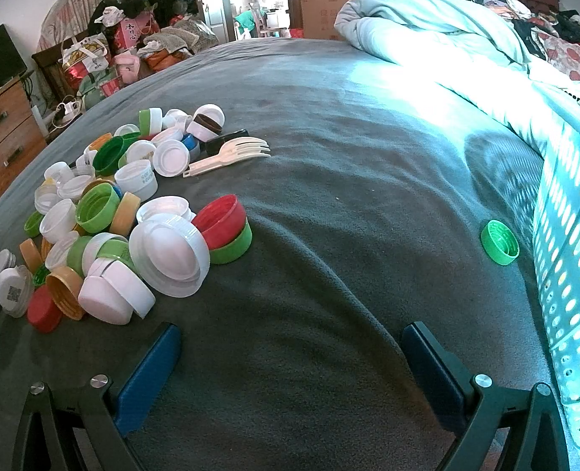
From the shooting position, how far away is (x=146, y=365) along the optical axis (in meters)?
0.072

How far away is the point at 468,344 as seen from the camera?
0.093 m

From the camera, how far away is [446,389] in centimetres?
6.1

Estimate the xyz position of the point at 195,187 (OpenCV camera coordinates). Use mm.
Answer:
(-68, -35, 177)

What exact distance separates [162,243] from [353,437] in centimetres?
11.0

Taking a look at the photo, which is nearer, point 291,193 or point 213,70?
point 291,193

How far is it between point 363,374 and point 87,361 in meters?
0.129

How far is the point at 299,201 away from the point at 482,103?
42.0 centimetres

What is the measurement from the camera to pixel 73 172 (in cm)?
17.9

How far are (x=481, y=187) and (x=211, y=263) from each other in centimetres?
21.5

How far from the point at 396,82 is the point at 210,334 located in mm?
470

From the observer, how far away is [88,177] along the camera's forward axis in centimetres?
16.7

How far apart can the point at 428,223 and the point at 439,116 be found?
0.750 ft

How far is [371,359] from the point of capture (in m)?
0.091

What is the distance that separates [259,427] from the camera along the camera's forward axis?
7.5 centimetres

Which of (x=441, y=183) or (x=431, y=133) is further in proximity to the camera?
(x=431, y=133)

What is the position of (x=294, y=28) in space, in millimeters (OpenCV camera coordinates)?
(31, -1330, 1270)

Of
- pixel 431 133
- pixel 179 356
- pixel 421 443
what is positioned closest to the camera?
pixel 421 443

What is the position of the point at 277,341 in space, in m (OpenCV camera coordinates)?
(-0.005, 0.043, 0.099)

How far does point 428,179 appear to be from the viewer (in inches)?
6.97

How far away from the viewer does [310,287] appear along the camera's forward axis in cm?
11.4

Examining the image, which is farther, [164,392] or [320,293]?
[320,293]

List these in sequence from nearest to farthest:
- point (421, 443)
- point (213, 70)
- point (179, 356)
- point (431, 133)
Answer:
point (421, 443) → point (179, 356) → point (431, 133) → point (213, 70)
